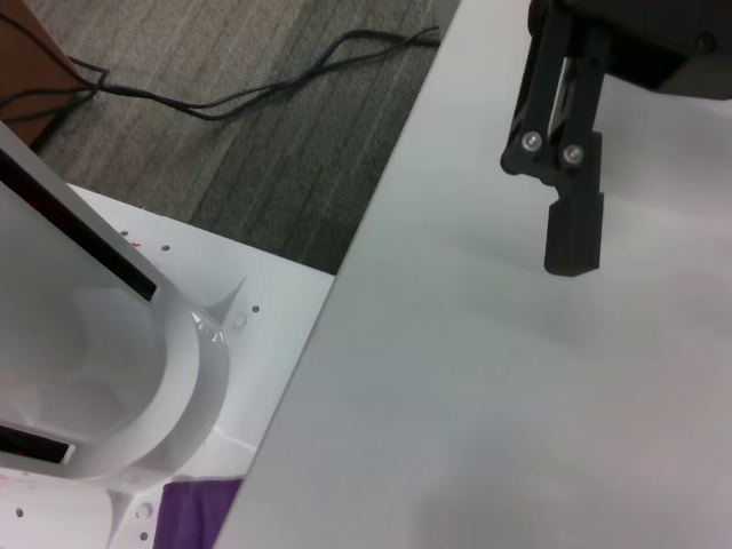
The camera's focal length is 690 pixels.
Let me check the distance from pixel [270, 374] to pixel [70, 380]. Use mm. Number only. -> 244
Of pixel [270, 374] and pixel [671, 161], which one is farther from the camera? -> pixel [270, 374]
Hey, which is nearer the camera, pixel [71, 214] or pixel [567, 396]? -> pixel [567, 396]
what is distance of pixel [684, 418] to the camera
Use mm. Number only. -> 206
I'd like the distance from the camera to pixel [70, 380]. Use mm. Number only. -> 525
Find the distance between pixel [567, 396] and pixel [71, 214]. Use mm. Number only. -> 377
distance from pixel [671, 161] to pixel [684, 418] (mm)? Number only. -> 86
